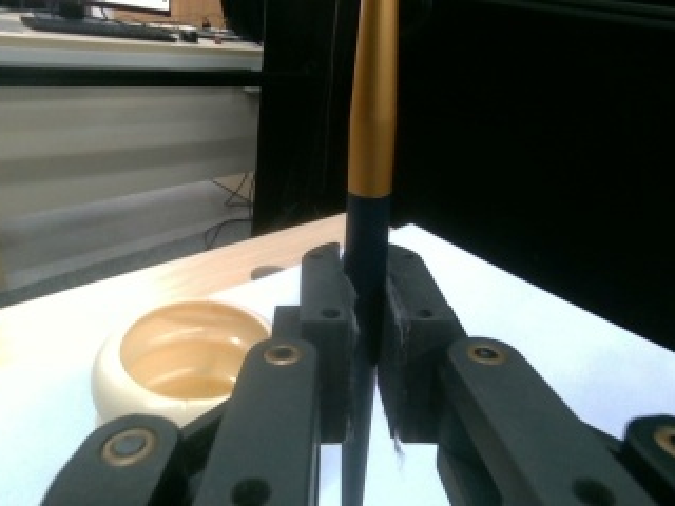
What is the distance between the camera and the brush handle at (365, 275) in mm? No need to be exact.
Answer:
Around 93mm.
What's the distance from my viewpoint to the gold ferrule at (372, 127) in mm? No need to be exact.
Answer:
Maybe 83mm.
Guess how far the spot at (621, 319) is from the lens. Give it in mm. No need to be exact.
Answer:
I'd estimate 1095mm.
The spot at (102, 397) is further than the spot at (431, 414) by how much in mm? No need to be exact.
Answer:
Approximately 122mm.
